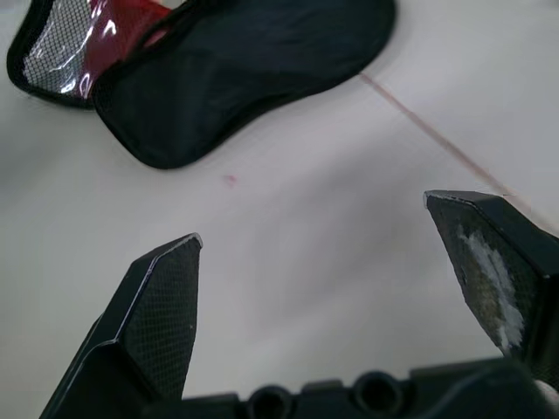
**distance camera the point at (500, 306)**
Around 0.070 m.

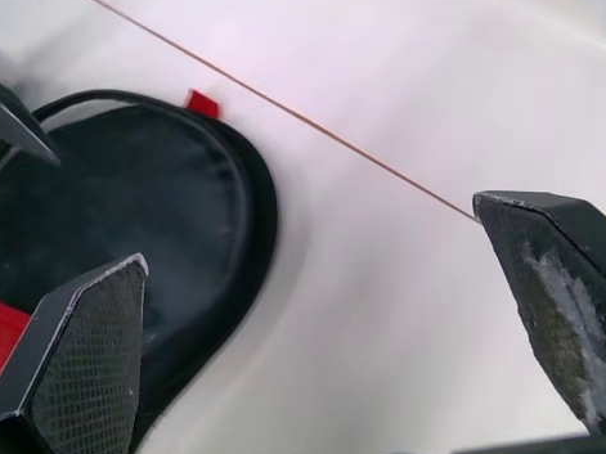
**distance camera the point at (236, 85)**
Around 0.339 m.

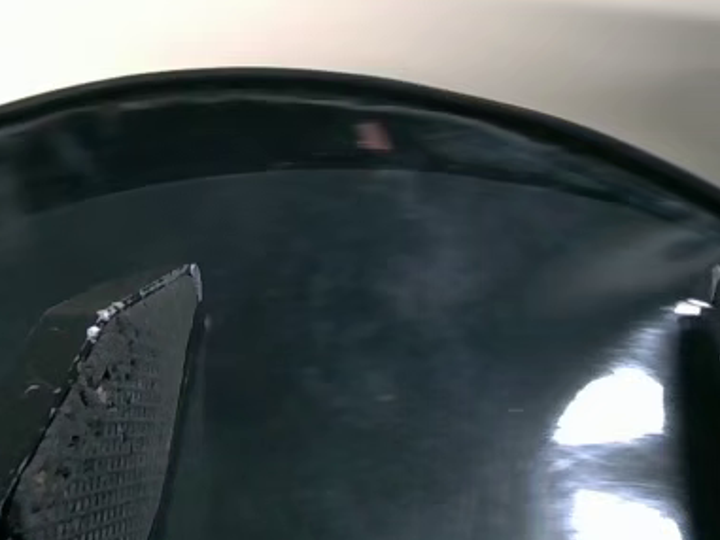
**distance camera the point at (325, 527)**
Around 0.091 m.

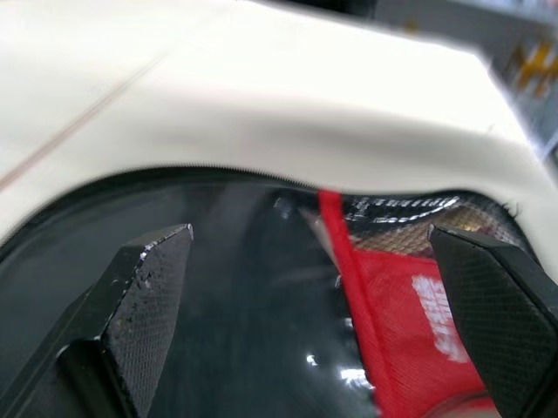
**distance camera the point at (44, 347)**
Around 0.055 m.

